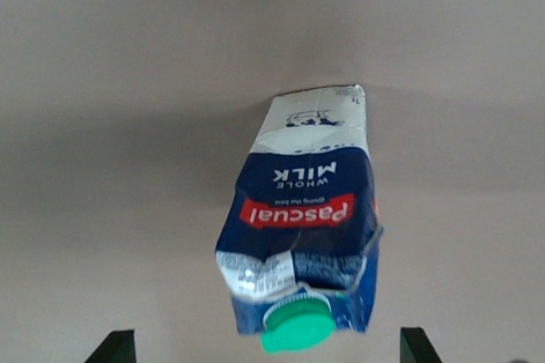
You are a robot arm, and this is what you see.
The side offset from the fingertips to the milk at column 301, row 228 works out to 1.3 centimeters to the right.
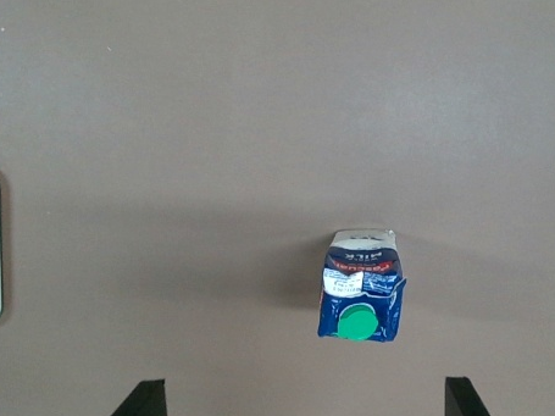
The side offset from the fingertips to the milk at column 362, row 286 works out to 3.5 centimeters to the right.
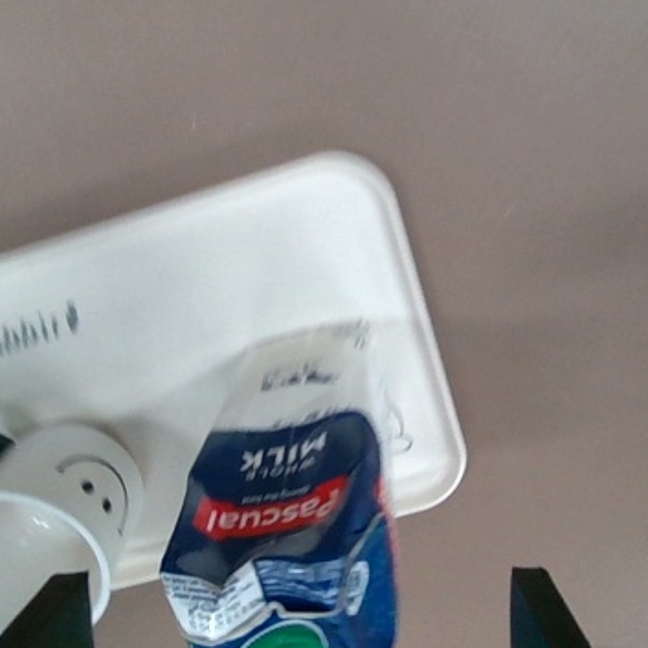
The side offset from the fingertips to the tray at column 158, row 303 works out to 9.2 centimeters to the left.
